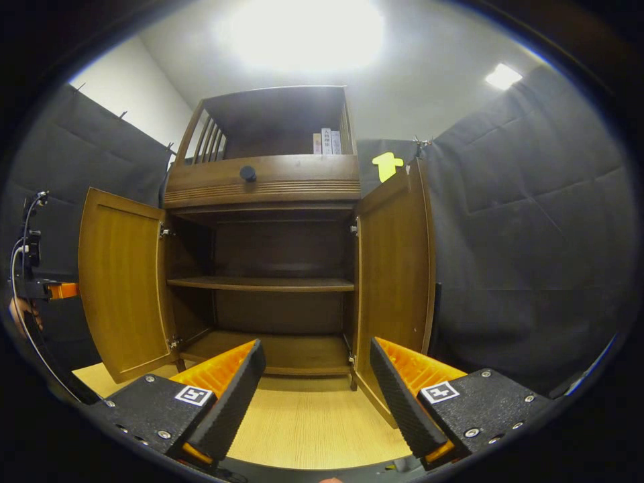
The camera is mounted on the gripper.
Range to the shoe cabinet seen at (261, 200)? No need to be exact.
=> It's 511 mm away.
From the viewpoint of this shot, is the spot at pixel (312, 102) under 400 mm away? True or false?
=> false
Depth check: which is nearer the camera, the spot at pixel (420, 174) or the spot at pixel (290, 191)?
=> Pretty sure it's the spot at pixel (420, 174).
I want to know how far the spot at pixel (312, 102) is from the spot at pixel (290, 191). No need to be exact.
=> Roughly 529 mm in a straight line.
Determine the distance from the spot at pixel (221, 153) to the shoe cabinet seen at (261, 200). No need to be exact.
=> They're about 574 mm apart.
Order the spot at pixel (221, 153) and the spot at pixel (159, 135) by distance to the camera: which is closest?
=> Looks like the spot at pixel (221, 153).
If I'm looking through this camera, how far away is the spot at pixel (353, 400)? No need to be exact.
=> The camera is 456 mm from the spot at pixel (353, 400).
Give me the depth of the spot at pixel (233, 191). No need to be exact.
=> Roughly 510 mm.
